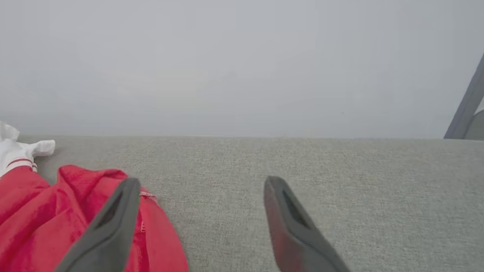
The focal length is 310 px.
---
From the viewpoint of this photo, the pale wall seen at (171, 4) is 39 cm away.
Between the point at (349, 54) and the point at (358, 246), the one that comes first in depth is the point at (358, 246).
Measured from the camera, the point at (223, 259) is 24 cm away.
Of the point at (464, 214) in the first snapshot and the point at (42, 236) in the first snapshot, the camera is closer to the point at (42, 236) in the first snapshot.
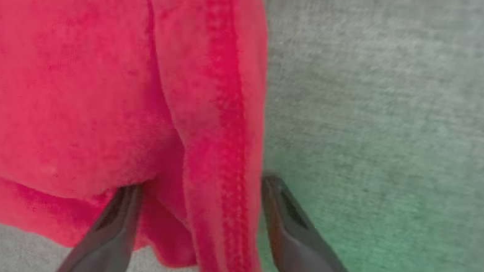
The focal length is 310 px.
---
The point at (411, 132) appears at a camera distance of 9 cm.
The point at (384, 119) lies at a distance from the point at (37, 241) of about 14 cm.
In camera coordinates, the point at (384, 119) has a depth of 9 cm.
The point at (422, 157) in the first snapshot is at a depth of 33 cm.
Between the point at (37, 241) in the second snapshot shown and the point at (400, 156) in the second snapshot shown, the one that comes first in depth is the point at (400, 156) in the second snapshot shown.
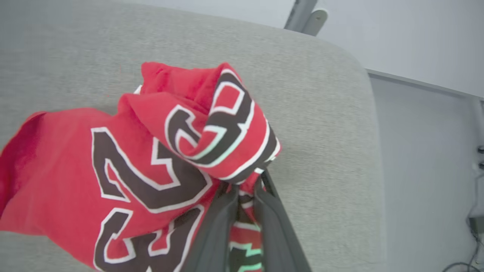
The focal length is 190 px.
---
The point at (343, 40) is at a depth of 55 cm.
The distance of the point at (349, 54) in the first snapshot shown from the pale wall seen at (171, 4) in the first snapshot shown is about 25 cm.
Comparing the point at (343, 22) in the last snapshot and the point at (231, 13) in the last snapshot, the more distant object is the point at (343, 22) in the last snapshot.
